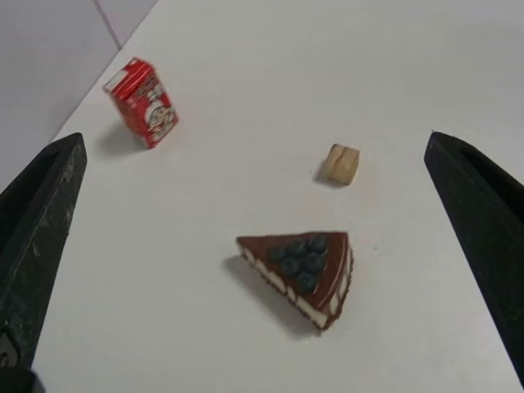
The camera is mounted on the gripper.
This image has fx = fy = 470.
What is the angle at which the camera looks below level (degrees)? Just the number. 61
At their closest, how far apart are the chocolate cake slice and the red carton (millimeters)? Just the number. 161
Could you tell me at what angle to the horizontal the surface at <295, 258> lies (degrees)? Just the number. 3
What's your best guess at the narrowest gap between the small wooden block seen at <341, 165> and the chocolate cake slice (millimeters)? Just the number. 68
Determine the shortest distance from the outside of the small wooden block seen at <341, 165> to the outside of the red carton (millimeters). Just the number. 168
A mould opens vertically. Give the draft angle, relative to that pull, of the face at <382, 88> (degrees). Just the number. 90
